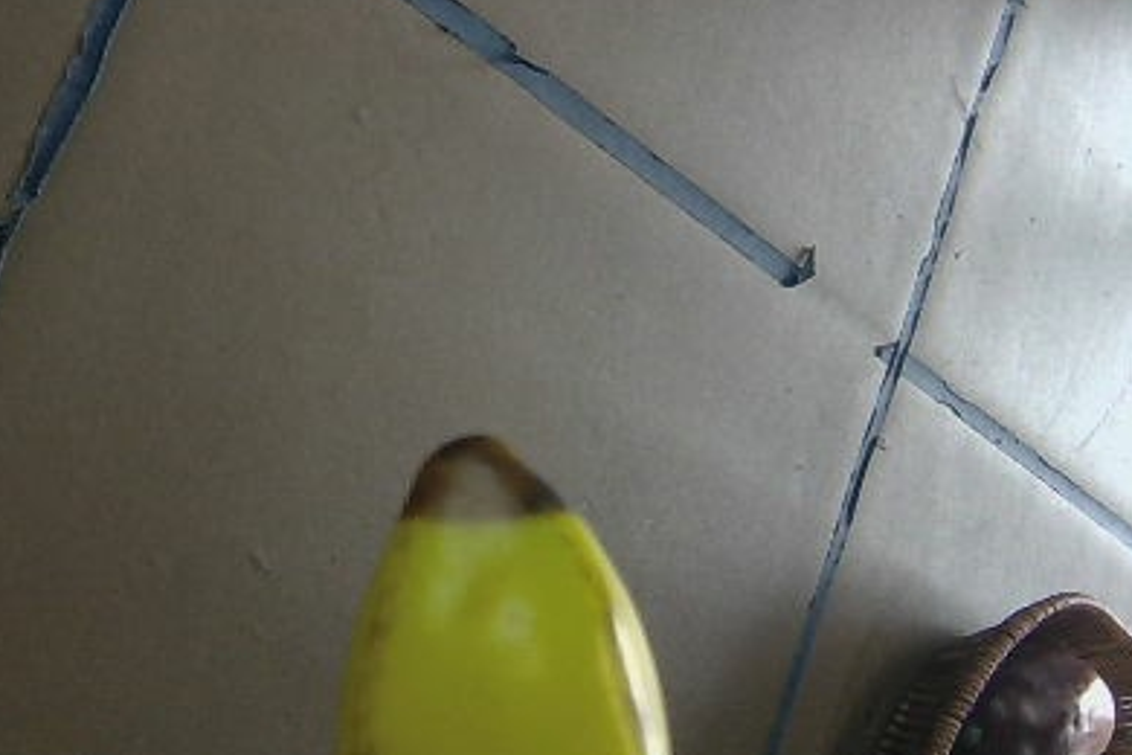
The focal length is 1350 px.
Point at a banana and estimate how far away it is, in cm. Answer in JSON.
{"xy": [503, 727], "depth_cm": 12.6}
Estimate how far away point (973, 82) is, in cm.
59.6
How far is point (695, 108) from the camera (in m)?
0.471
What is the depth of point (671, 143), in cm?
46.4
